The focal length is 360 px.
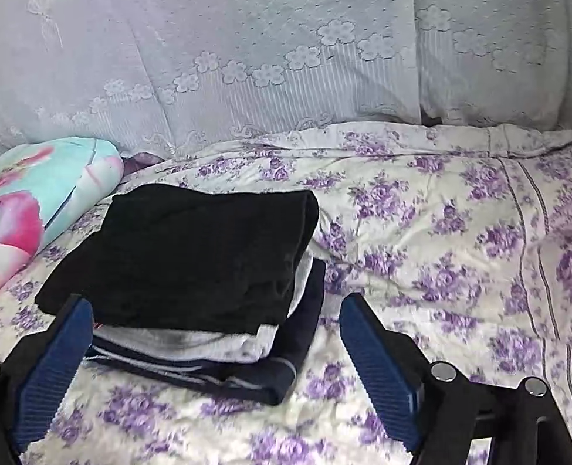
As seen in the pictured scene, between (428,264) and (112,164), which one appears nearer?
(428,264)

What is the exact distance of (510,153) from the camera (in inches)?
16.71

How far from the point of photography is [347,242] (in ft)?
1.444

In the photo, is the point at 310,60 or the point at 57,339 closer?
the point at 57,339

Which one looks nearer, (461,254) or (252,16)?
(461,254)

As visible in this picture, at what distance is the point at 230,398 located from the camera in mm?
307

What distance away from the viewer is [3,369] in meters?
0.064

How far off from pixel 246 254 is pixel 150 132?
459 millimetres

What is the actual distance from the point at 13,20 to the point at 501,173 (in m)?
0.969

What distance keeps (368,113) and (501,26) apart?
9.45 inches

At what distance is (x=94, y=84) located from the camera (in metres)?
0.601

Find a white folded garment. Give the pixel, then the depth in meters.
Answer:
(192,339), 0.291 meters

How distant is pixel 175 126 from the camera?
61.9 cm

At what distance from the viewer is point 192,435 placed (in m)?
0.278

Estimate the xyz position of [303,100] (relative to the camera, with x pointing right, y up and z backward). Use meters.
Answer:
(0.029, 0.186, -0.493)

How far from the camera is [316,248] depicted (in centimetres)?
45.5

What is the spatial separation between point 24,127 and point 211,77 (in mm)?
546

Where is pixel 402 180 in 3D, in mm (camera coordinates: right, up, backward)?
(150, 63, -445)
